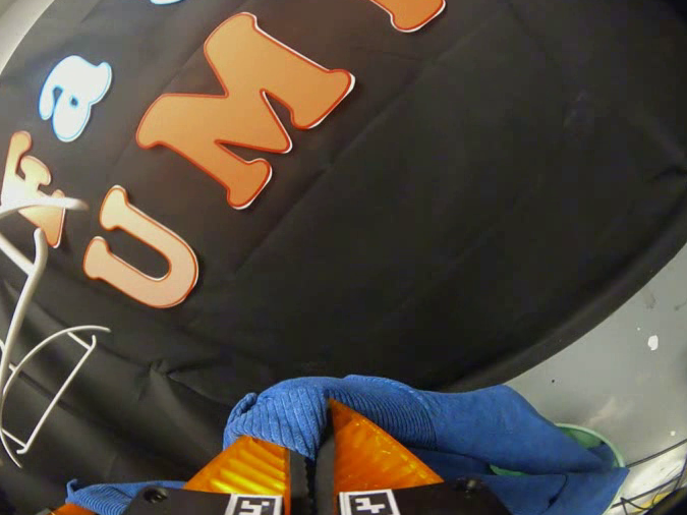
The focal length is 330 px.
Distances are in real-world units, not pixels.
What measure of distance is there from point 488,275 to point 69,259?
1119 millimetres

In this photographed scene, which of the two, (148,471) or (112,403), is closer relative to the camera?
(148,471)

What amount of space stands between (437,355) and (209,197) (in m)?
0.77

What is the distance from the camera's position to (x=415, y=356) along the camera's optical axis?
0.89 meters

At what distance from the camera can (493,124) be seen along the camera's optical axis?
1.934ft

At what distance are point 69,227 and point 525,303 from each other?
4.146 feet

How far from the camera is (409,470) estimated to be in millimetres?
84

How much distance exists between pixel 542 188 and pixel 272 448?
80.2 centimetres

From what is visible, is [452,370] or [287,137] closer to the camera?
[287,137]

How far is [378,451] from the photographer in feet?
0.32

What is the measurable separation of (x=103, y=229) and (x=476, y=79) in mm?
935

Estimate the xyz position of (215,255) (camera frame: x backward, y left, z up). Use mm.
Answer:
(-689, 286, 4)

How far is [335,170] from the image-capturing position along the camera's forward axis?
2.040 ft

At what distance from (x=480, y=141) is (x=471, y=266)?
32.7 centimetres

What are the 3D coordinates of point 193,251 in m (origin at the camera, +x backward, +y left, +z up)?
(-0.677, 0.334, 0.015)

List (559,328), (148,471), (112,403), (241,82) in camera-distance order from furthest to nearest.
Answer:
(559,328), (112,403), (148,471), (241,82)

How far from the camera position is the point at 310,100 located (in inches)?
21.57

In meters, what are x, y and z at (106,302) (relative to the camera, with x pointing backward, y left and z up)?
(-0.750, 0.677, -0.148)

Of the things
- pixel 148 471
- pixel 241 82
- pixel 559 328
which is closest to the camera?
pixel 241 82

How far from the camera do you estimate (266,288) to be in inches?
29.34

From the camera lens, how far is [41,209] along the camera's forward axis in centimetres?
58.6

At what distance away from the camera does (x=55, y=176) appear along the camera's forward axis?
1.813 feet

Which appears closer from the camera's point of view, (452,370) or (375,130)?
(375,130)
